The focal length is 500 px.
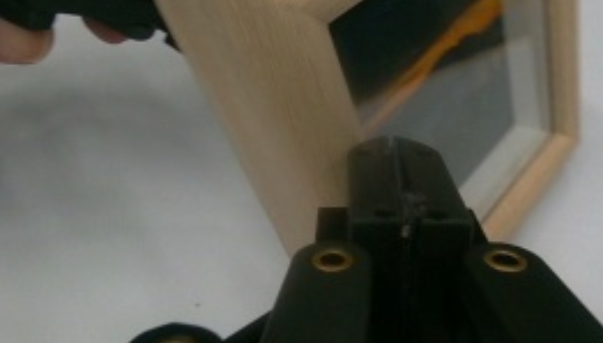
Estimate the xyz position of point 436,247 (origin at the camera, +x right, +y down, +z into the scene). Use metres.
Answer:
(0.021, 0.012, 0.076)

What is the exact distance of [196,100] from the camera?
229 millimetres

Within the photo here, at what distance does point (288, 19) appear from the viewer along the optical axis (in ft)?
0.277

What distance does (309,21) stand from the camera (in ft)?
0.281

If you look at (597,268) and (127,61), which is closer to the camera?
(597,268)

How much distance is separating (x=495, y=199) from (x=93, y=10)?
139 mm

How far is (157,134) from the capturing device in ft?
0.716

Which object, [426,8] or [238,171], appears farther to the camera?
[238,171]

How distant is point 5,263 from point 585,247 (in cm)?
20.8

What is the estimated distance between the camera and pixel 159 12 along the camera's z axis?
11.9 cm

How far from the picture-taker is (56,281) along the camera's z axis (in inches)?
7.09

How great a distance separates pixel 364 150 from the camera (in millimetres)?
102

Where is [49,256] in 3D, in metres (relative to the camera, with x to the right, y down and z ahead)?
(-0.090, 0.030, 0.186)

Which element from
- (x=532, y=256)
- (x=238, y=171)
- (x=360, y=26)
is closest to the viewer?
(x=532, y=256)

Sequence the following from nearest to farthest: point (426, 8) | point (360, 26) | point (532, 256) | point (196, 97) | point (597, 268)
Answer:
1. point (532, 256)
2. point (360, 26)
3. point (426, 8)
4. point (597, 268)
5. point (196, 97)

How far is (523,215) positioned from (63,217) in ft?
0.562

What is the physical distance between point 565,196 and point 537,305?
148 millimetres

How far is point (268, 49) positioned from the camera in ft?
0.288

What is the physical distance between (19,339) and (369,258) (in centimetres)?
14.6

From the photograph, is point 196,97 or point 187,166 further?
point 196,97

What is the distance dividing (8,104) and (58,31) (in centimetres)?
5.2

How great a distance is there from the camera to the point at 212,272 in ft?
0.587

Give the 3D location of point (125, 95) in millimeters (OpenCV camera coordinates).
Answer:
(-79, -35, 233)
